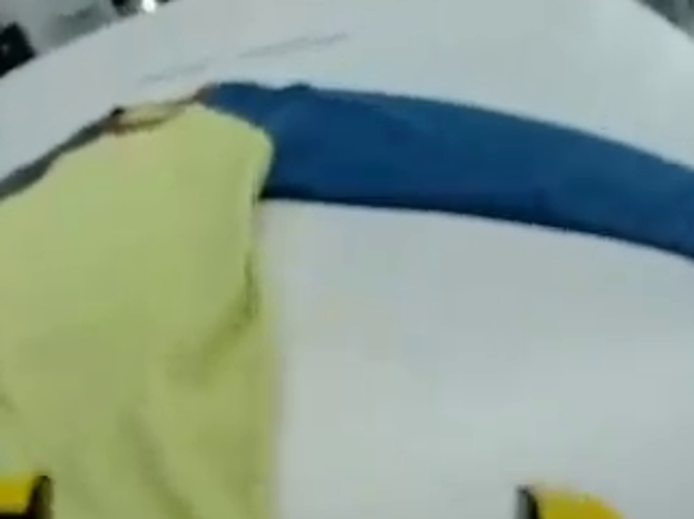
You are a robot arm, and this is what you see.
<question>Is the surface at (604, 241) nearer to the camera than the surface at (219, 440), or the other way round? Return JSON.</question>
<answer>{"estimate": "surface at (219, 440)"}</answer>
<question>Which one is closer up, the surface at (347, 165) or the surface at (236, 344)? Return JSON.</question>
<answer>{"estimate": "surface at (236, 344)"}</answer>
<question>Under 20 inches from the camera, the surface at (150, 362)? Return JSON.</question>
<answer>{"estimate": true}</answer>
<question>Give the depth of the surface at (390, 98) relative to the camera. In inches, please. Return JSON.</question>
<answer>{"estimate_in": 13.2}</answer>
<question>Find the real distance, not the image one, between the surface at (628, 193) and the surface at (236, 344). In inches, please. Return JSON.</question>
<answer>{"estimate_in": 9.0}</answer>
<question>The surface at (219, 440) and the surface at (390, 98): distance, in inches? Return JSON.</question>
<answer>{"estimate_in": 10.7}</answer>
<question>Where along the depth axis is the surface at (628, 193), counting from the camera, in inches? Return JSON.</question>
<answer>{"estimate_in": 8.9}</answer>
